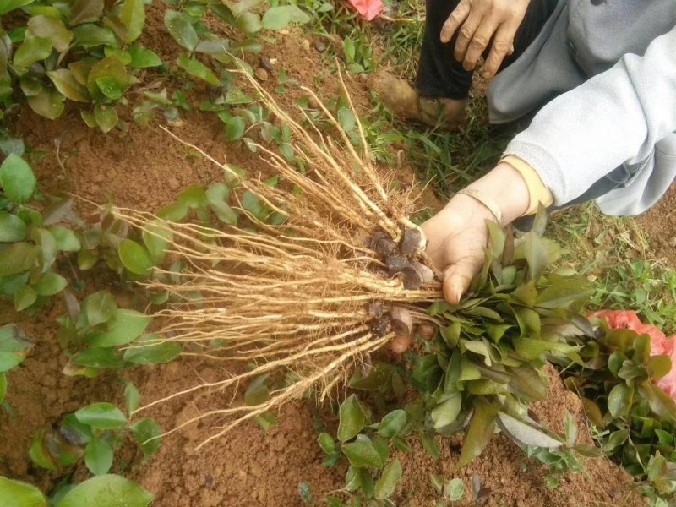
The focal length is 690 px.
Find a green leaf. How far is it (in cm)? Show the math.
Pixel: (477, 432)
Opposite edges: (461, 467), (488, 405)
Apparent size = sqrt((488 - 461)**2 + (467 - 405)**2) = 68 px
Physical size ~ 7.1 cm
Distance = focal length * physical size / apparent size = 690 * 7.1 / 68 = 72.0 cm
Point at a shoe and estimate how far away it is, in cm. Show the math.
Pixel: (417, 103)
Opposite edges: (371, 83), (463, 122)
Apparent size = sqrt((463 - 371)**2 + (122 - 83)**2) = 100 px
Physical size ~ 16.5 cm
Distance = focal length * physical size / apparent size = 690 * 16.5 / 100 = 113.8 cm
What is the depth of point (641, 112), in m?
0.814
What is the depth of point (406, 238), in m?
0.801
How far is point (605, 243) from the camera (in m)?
1.181
